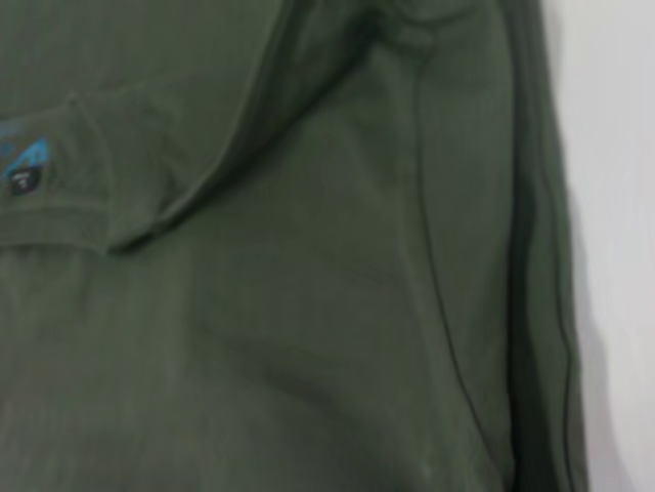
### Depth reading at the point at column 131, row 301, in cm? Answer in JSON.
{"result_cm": 28.0}

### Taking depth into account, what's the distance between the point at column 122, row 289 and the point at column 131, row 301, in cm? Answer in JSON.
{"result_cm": 0.9}

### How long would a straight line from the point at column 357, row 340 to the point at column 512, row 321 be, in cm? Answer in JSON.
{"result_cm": 5.6}

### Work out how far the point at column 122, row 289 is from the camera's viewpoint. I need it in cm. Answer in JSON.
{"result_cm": 28.5}

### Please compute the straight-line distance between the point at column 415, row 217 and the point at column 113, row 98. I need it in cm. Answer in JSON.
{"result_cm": 18.4}

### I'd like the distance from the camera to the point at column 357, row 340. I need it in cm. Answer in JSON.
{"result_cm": 23.3}

